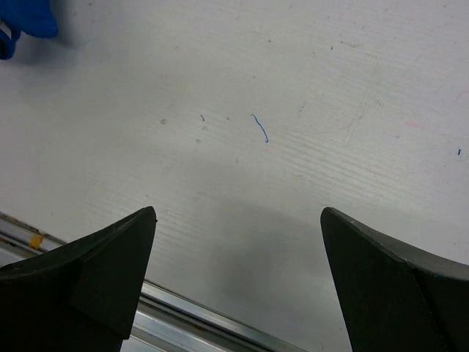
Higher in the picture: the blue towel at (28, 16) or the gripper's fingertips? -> the blue towel at (28, 16)
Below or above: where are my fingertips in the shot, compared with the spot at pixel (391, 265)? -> above
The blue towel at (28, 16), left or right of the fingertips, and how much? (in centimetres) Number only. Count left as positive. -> +14.2
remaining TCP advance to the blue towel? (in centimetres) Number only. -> 12.6
